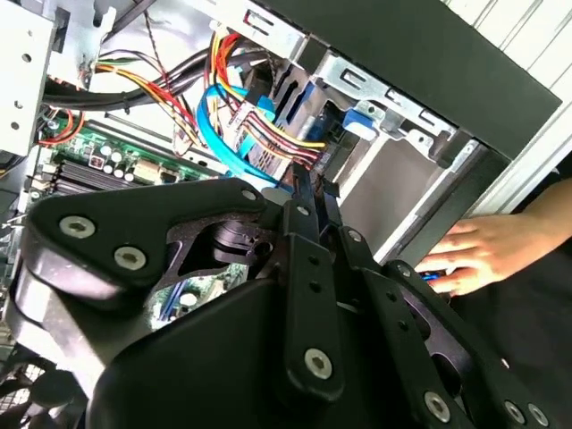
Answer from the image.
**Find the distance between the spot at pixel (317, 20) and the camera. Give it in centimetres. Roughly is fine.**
14 centimetres

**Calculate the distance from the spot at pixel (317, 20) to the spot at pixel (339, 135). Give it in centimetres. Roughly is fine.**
6 centimetres

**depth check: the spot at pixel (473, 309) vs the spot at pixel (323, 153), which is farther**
the spot at pixel (473, 309)

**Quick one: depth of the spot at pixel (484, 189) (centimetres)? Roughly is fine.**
20 centimetres

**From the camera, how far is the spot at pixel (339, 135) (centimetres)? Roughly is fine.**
19 centimetres

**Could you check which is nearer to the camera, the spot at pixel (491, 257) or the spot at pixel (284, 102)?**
the spot at pixel (284, 102)

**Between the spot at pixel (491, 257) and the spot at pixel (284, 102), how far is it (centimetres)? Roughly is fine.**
34 centimetres

